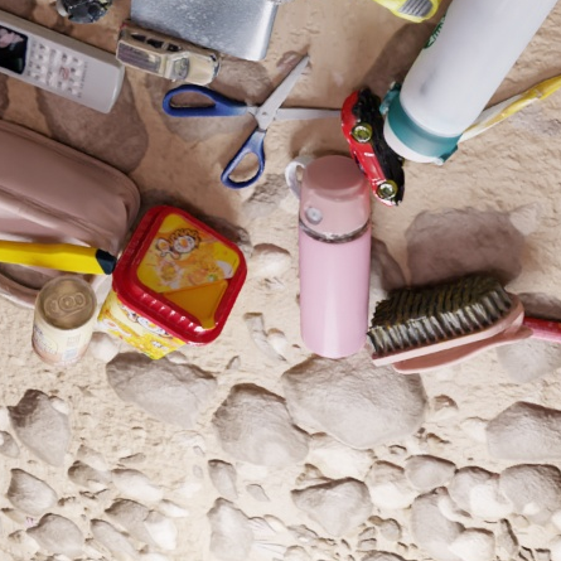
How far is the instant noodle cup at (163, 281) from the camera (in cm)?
110.6
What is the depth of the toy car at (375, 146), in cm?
97.1
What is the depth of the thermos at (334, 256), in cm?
105.0
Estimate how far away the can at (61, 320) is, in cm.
111.2
